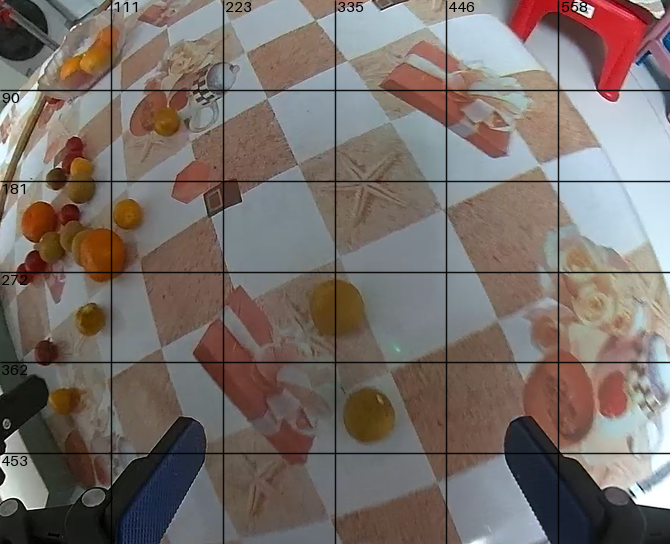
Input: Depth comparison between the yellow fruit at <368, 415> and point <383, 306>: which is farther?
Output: point <383, 306>
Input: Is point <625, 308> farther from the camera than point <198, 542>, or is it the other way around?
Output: point <198, 542>
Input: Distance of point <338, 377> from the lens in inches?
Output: 7.1 inches
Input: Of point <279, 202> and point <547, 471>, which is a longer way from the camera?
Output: point <279, 202>
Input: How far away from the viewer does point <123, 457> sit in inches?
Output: 7.8 inches
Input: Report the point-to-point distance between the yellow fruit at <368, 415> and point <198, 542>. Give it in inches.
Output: 6.2 inches
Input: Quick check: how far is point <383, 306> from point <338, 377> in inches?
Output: 1.7 inches
